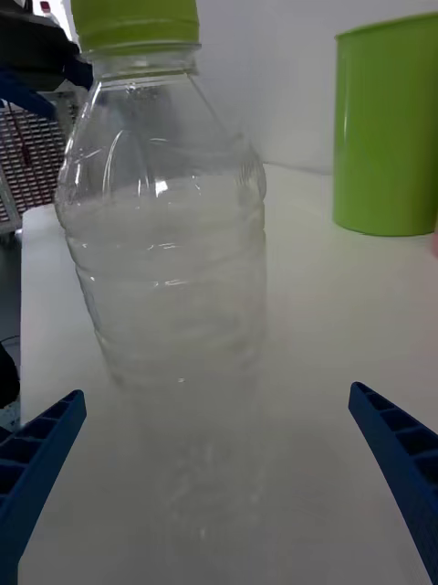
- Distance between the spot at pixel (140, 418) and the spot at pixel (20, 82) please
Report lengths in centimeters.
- Approximately 29.0 cm
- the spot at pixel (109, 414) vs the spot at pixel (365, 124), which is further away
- The spot at pixel (365, 124)
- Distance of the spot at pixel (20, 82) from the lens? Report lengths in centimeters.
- Approximately 29.7 cm
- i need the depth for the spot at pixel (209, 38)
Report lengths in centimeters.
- Approximately 102.0 cm
